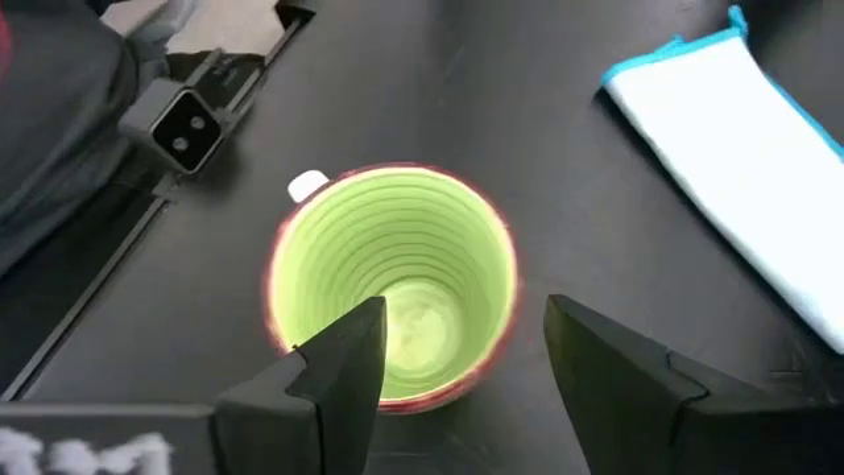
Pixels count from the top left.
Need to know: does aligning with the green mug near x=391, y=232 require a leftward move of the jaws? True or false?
True
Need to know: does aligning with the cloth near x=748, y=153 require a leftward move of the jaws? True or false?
False
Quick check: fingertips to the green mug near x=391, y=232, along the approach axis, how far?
Ignoring sideways offset, the green mug near x=391, y=232 is ahead of the fingertips along the gripper's axis by 8.0 cm.
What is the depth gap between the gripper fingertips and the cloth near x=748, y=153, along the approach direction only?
Along the gripper's pointing direction, the cloth near x=748, y=153 lies ahead of the fingertips by 16.2 cm.
